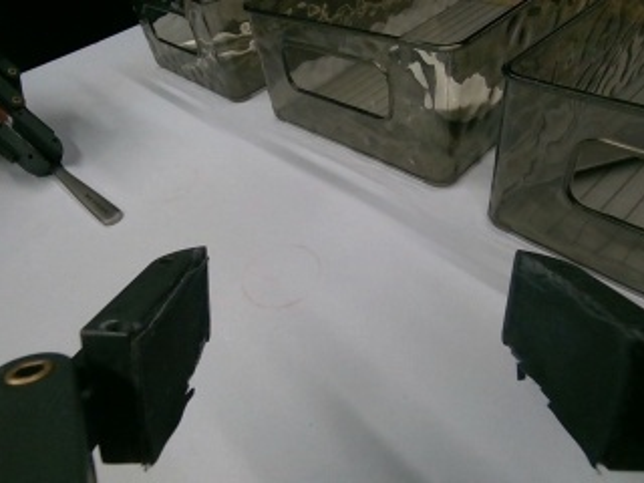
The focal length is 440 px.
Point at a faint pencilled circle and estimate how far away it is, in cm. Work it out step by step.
Position in the image: (282, 274)
Opposite edges: (244, 276), (318, 276)
Apparent size = 318 - 244 = 74 px
Real size ≈ 3.8 cm
Depth = focal length * real size / apparent size = 440 * 3.8 / 74 = 22.6 cm
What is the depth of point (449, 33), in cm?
36.6
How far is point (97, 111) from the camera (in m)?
0.39
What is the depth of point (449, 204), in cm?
22.5
